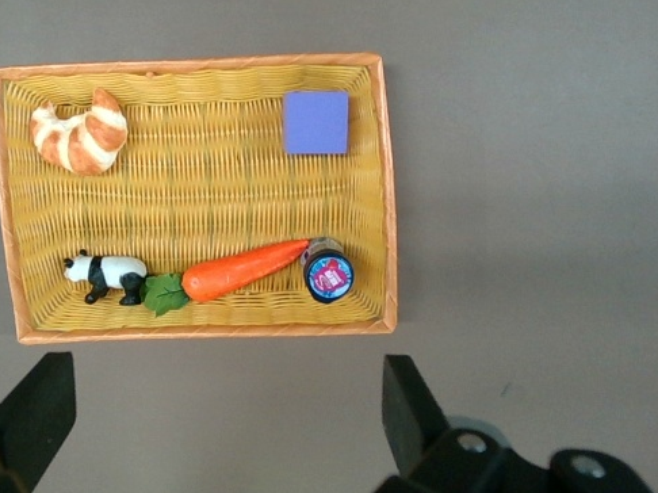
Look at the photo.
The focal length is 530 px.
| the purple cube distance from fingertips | 14.9 inches |
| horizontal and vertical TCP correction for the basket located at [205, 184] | left 2.1 inches, up 1.1 inches |
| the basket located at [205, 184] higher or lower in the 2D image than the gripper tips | higher |
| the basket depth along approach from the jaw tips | 16.7 inches |
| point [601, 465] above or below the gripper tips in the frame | below |
